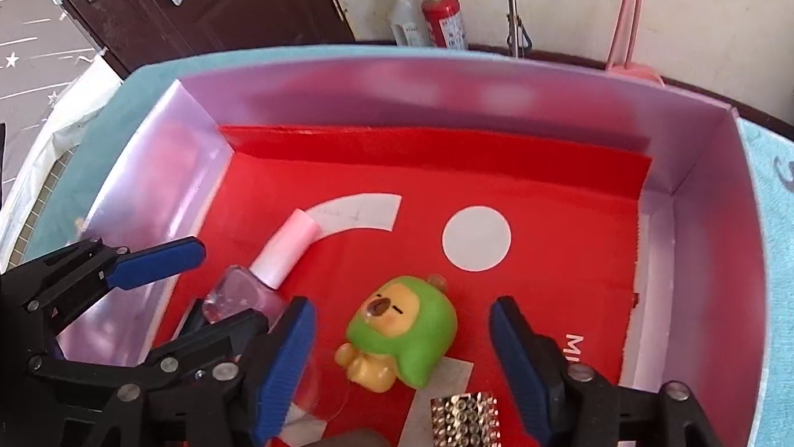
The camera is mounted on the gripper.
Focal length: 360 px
Prompt: Image-space vertical direction of the green-hooded figurine seen at (405, 326) relative to the bottle seen at (407, 28): up or down?
Response: down

Prompt: The bottle seen at (407, 28) is fixed in place. Closer to the camera or farther from it: which way does the green-hooded figurine seen at (405, 326) have to go to reach it?
Response: farther

Prompt: Is the gripper opening of 1.6 centimetres too narrow to fit around the green-hooded figurine seen at (405, 326)?
Response: yep

